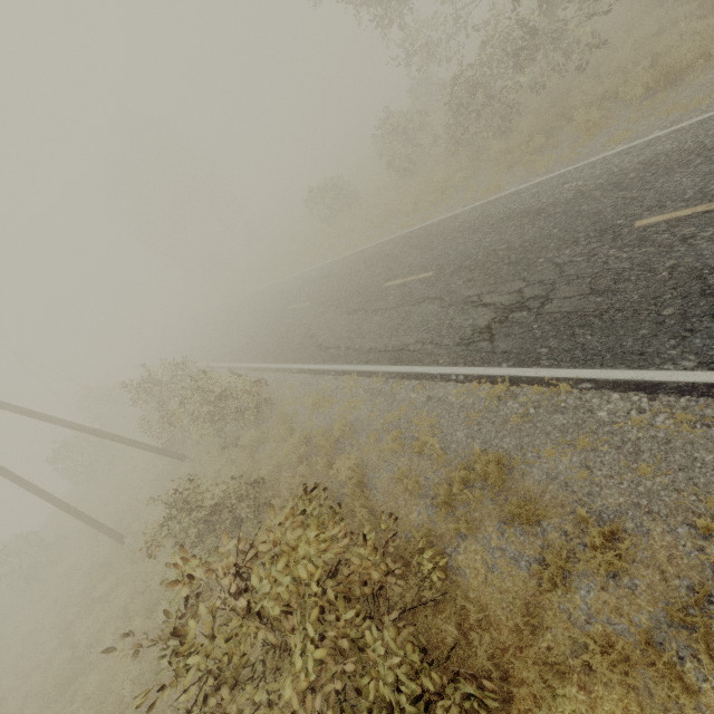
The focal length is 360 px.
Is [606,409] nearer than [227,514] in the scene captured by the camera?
Yes

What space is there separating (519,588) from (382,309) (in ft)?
28.3

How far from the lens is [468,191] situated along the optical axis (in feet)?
46.4

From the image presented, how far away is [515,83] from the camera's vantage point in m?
15.0

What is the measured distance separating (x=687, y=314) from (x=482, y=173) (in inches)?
443

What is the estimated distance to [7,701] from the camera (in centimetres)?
1077

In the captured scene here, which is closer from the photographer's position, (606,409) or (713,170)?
(606,409)

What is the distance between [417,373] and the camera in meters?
8.84

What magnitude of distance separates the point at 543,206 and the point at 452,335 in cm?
458

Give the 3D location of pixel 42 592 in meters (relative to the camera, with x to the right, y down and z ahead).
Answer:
(-13.59, 10.21, 15.45)

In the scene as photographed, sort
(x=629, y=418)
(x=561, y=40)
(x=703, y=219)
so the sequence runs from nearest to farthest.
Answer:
(x=629, y=418) < (x=703, y=219) < (x=561, y=40)

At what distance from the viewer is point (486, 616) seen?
4.93 m

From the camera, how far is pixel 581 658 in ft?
13.1

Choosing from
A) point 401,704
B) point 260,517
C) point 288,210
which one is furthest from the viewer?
point 288,210

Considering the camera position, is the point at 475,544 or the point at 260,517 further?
the point at 260,517

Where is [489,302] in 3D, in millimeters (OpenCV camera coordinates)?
(3188, -1305, 8609)

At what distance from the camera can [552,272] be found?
7.85 m

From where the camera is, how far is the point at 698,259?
587 centimetres

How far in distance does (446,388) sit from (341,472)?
3052 mm
